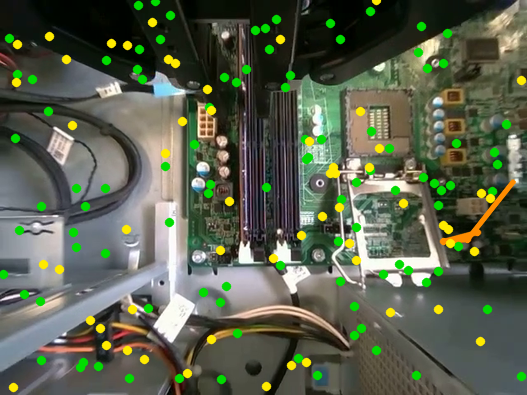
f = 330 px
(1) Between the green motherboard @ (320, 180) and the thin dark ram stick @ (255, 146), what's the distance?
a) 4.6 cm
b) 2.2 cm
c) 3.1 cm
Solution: a
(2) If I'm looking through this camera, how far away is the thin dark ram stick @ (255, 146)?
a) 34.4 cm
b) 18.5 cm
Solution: b
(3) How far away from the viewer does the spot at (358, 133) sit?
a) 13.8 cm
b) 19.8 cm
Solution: b
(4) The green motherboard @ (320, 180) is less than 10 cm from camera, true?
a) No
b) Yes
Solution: a
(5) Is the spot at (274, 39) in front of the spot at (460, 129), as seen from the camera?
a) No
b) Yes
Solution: b
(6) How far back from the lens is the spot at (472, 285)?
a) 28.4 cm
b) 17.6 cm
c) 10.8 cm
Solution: b
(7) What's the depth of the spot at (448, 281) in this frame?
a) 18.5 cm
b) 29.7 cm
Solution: a
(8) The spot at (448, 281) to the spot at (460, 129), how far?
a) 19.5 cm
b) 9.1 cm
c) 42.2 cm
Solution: b
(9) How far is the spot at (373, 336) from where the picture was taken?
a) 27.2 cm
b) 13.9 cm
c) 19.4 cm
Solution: b
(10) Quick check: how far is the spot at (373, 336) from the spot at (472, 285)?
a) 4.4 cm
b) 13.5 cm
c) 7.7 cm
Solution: c
